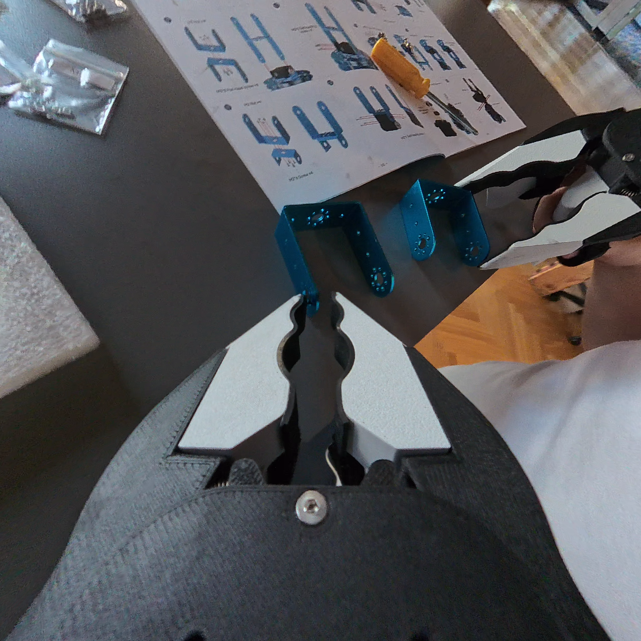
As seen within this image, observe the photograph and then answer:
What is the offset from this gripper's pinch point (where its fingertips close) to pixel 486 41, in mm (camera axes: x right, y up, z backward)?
(267, 432, -277)

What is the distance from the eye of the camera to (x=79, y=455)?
110 millimetres

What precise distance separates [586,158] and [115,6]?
1.215 ft

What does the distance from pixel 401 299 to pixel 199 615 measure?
0.185 metres

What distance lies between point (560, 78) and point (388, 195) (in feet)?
19.026

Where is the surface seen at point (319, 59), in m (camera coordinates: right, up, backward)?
(-0.001, 0.227, -0.234)

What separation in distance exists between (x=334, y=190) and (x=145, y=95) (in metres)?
0.137

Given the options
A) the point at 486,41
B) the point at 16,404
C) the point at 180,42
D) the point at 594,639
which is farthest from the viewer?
the point at 486,41

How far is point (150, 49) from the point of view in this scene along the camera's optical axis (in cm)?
18.9

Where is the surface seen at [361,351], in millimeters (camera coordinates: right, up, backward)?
(14, -11, -93)

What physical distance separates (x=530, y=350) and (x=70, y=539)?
8.366ft

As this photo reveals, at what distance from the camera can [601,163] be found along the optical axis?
0.205 metres

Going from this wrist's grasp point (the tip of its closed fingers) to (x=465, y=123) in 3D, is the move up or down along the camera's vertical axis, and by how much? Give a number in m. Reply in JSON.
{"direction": "up", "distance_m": 0.214}

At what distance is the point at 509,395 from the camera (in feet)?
0.763

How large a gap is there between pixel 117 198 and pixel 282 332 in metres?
0.129

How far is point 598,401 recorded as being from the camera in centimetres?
18.6

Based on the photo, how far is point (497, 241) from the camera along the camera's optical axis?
0.864 ft

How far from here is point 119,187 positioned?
0.494 feet

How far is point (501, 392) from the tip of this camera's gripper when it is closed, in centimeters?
20.0

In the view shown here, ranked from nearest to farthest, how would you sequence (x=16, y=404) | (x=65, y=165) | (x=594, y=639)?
1. (x=594, y=639)
2. (x=16, y=404)
3. (x=65, y=165)

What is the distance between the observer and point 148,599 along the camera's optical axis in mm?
40

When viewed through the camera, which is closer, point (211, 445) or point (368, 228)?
point (211, 445)

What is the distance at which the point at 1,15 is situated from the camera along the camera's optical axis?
158 millimetres

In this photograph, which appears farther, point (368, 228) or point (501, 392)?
point (501, 392)

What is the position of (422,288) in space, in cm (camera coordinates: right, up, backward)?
(7.9, 2.5, -20.7)

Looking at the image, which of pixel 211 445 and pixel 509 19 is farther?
pixel 509 19

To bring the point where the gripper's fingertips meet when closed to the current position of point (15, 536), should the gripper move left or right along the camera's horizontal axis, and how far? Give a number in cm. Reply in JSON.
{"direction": "left", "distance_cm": 10.9}
